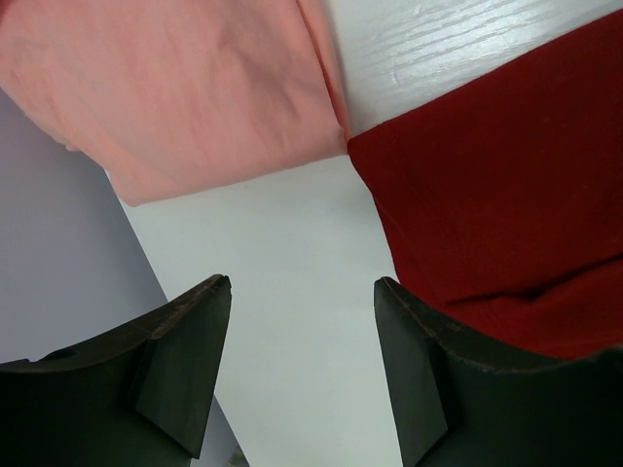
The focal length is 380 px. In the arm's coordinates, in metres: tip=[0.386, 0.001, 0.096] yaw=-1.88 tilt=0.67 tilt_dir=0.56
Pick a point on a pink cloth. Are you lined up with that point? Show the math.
Pink cloth: pixel (189, 96)
Where the gripper would land if lowered straight down: (377, 213)
Offset right in the image: about -0.087 m
Offset up in the image: about 0.061 m
Image right, in the arm's axes = (cos(yaw), sin(yaw)) = (cos(-1.88), sin(-1.88)) = (-0.304, -0.953)
Image up, in the arm's axes = (-sin(yaw), cos(yaw)) = (0.953, -0.304)
Move = offset right * image right + offset up * image up = -0.087 * (-0.304, -0.953) + 0.061 * (0.953, -0.304) = (0.085, 0.064) m
New position = tip + move = (0.386, 0.001) + (0.085, 0.064) = (0.471, 0.065) m
Distance to move = sqrt(0.085^2 + 0.064^2) = 0.106 m
Lined up (within 0.02 m)? 0.106 >= 0.02, so no
